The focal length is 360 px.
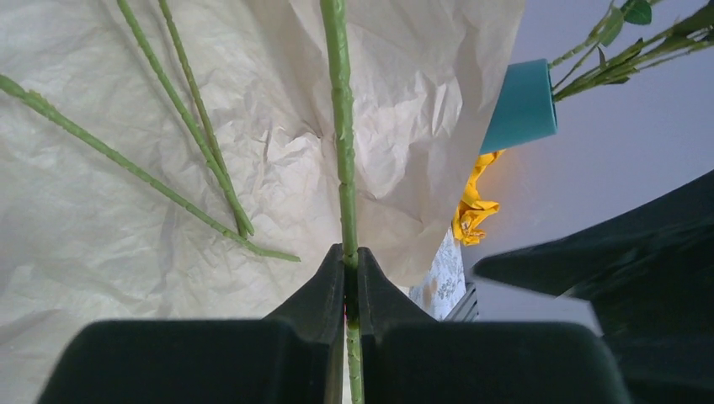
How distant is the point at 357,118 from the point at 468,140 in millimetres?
105

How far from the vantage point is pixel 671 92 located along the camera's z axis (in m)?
0.651

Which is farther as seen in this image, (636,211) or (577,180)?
(577,180)

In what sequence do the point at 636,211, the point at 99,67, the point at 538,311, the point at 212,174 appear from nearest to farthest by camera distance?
the point at 636,211
the point at 99,67
the point at 212,174
the point at 538,311

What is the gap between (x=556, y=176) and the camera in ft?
2.473

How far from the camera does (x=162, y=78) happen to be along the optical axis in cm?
21.8

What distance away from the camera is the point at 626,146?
0.691m

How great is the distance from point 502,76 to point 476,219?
0.475m

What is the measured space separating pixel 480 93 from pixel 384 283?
0.277 m

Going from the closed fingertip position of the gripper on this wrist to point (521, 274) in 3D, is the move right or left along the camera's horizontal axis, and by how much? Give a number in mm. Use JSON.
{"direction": "right", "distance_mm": 82}

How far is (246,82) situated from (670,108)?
0.760 m

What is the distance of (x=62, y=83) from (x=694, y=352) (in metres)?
0.296

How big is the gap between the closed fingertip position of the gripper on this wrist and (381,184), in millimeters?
202

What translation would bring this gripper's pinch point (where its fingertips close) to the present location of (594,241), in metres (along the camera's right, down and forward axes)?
(0.108, -0.003, 0.011)

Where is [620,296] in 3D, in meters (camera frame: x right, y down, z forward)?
(0.134, 0.047, 0.184)

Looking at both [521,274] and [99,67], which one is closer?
[521,274]

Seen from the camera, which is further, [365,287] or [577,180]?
[577,180]

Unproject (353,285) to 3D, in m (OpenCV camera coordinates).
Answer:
(-0.002, 0.023, 0.105)

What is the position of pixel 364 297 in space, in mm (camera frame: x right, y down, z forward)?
(1, 23, 90)

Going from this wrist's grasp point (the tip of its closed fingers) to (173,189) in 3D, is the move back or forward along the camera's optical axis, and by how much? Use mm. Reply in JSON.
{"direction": "forward", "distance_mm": 78}

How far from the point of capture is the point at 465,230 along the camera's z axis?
749 mm

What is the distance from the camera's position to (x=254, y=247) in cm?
27.7

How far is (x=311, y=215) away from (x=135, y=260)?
6.34 inches

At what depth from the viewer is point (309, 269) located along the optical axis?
337 mm

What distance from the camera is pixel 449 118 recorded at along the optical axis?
0.337 metres

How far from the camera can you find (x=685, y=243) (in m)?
0.152

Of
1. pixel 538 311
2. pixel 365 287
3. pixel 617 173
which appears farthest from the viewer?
pixel 538 311
